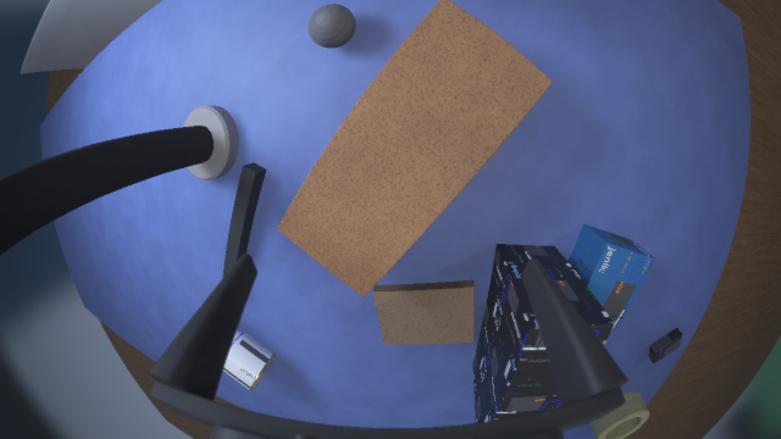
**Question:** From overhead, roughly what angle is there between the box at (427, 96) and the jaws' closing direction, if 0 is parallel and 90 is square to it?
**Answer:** ~53°

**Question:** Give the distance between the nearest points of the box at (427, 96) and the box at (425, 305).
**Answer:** ~2.9 centimeters

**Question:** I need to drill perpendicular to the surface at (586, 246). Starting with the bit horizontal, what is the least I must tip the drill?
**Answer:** ~0°

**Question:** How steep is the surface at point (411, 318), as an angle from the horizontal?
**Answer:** ~0°

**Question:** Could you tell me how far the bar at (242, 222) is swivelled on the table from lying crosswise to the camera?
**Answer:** ~65°

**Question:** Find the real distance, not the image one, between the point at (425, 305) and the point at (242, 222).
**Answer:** ~22.2 centimeters

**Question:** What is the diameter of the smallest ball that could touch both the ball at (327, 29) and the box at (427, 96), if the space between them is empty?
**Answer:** ~5.7 centimeters

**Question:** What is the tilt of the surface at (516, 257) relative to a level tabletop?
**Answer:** ~90°

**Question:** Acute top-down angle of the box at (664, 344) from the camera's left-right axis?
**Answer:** ~29°

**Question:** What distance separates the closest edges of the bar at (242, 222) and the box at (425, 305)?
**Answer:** ~16.4 centimeters

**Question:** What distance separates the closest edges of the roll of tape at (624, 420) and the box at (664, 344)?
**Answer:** ~9.5 centimeters

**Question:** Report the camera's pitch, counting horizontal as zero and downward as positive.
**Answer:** ~69°

